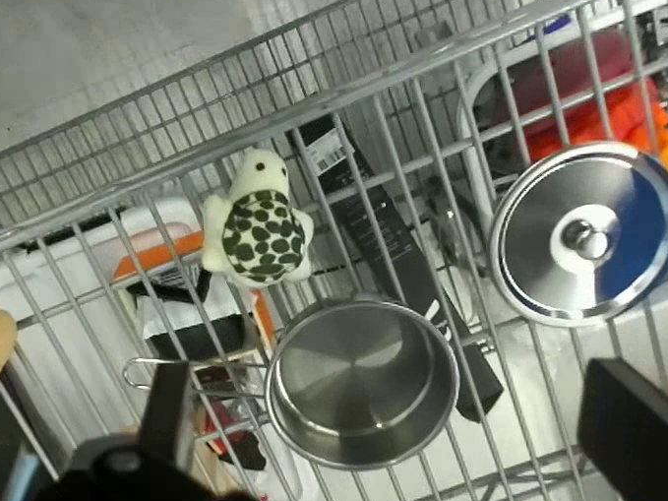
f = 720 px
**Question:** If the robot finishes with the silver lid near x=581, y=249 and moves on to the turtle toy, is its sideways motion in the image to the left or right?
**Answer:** left

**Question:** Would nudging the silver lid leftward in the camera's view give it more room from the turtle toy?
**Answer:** no

